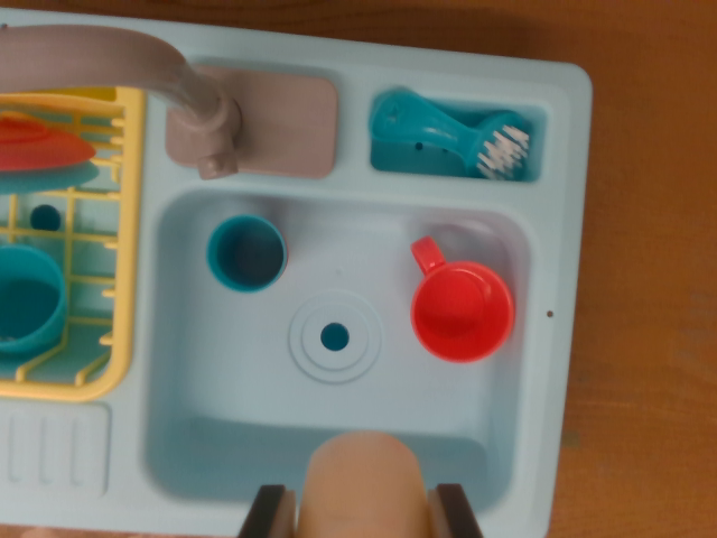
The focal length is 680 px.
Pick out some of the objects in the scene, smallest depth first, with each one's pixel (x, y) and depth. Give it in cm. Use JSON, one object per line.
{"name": "brown toy faucet", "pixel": [37, 57], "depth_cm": 19.2}
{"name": "red plastic utensil", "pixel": [26, 145], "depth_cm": 32.4}
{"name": "yellow dish rack", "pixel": [112, 120], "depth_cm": 35.0}
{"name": "teal brush", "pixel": [497, 148], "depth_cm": 37.4}
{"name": "teal cup", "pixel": [247, 252], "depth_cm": 41.2}
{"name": "teal cup", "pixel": [33, 296], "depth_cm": 41.3}
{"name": "red cup", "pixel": [462, 312], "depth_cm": 42.7}
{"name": "light blue toy sink", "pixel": [224, 395], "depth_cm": 43.1}

